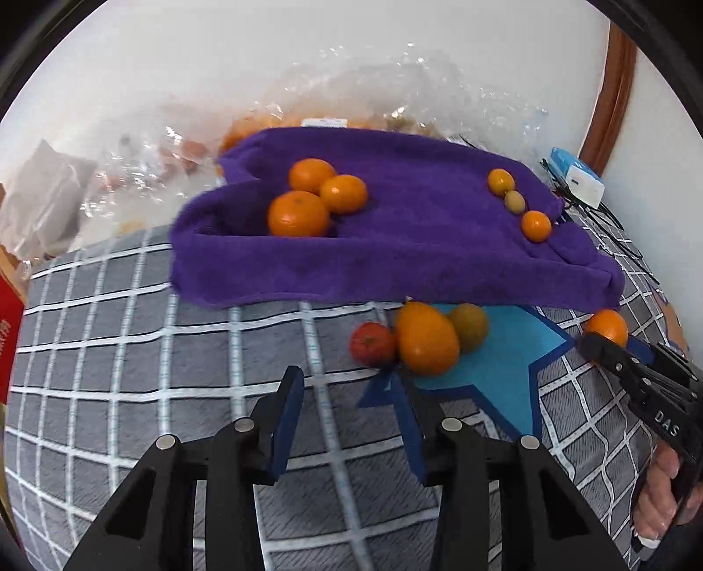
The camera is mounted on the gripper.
<question>Consider the purple towel at pixel <430, 236>. Is the grey checked cloth at pixel <121, 363> to its right or its left in the image?</question>
<answer>left</answer>
<question>Hey, can you tell me whether the grey checked cloth at pixel <121, 363> is closer to the camera or farther from it than the purple towel at pixel <430, 236>?</question>
<answer>closer</answer>
<question>Picture-wise, does getting the small red fruit at pixel <372, 344> to the orange at pixel <298, 213> require moving it down or up?</question>
<answer>up</answer>
<question>In terms of width, is the small red fruit at pixel <372, 344> larger than 5cm?</question>
<answer>no</answer>
<question>In the image, going from the small red fruit at pixel <372, 344> to the purple towel at pixel <430, 236>, is the direction up or down?</question>
<answer>up</answer>
<question>I need the small red fruit at pixel <372, 344> at the grey checked cloth at pixel <121, 363>. Do I move it left or right in the picture?</question>
<answer>left</answer>
<question>Which horizontal direction does the orange at pixel <298, 213> take toward the purple towel at pixel <430, 236> in this image, right or left?</question>
<answer>right</answer>
<question>I need the image direction: is the grey checked cloth at pixel <121, 363> up or down from the orange at pixel <298, 213> in this shot?</question>
<answer>down</answer>
